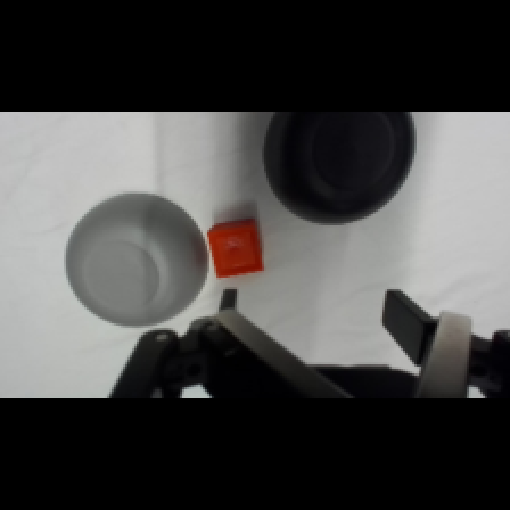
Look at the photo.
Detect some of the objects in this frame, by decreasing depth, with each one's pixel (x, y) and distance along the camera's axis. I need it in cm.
1. red cube: [235, 247]; 30.8 cm
2. gray bowl: [140, 260]; 29.5 cm
3. black bowl: [326, 167]; 27.8 cm

